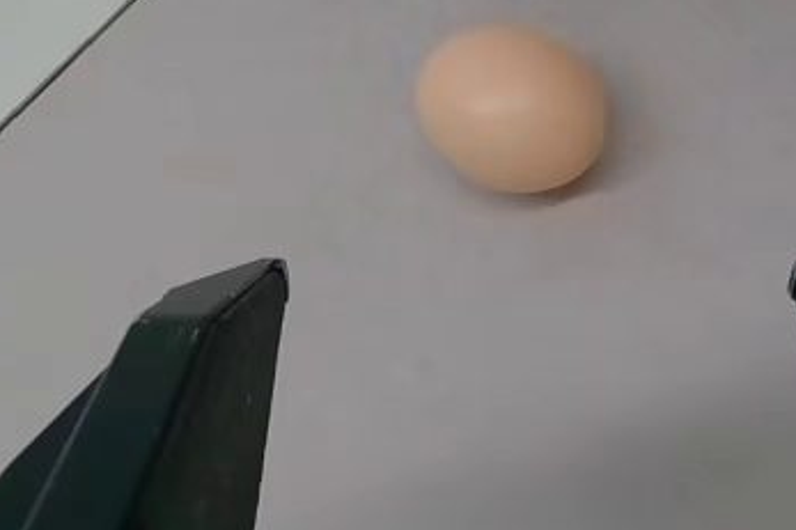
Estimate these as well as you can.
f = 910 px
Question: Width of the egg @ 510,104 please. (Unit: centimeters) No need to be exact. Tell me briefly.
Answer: That'd be about 4 cm.

